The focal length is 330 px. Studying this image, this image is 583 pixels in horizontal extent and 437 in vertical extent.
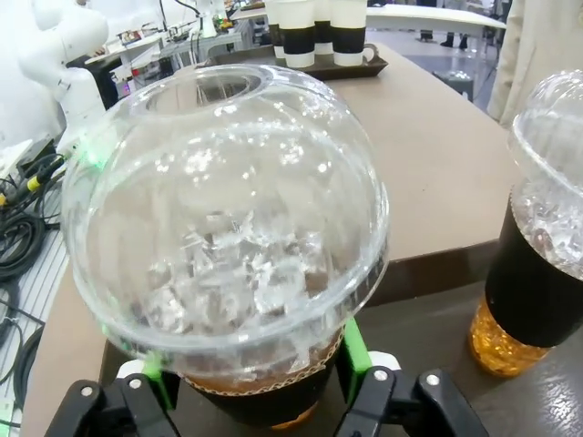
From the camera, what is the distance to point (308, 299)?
0.235 feet

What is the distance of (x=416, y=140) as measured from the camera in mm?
403

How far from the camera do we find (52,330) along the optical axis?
0.771 ft

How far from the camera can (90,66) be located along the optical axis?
1975 millimetres

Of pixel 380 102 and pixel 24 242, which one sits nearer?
pixel 380 102

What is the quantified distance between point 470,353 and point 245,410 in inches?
6.37

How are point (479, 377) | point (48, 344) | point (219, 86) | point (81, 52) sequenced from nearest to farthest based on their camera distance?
1. point (219, 86)
2. point (479, 377)
3. point (48, 344)
4. point (81, 52)

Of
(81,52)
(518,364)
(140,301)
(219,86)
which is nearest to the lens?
(140,301)

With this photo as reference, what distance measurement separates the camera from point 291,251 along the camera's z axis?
2.93 inches

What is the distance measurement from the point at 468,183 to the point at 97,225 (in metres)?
0.356

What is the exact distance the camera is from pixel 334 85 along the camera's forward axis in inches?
22.90

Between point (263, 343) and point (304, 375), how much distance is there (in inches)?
1.42

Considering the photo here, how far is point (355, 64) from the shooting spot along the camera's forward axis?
63.7 centimetres

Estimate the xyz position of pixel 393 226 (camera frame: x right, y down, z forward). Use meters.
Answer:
(0.092, 0.000, 0.292)

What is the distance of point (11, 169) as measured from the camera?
771 mm

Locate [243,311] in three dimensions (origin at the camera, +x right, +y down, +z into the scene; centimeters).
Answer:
(-1.1, 1.9, 7.0)

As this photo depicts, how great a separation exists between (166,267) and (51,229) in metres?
0.719

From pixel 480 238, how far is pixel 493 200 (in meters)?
0.066

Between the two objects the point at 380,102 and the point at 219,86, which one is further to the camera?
the point at 380,102

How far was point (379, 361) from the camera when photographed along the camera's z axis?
100 mm

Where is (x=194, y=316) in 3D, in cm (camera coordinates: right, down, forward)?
(-2.2, 2.0, 6.9)

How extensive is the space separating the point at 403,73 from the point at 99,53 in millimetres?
2330

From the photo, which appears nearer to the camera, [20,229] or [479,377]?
[479,377]
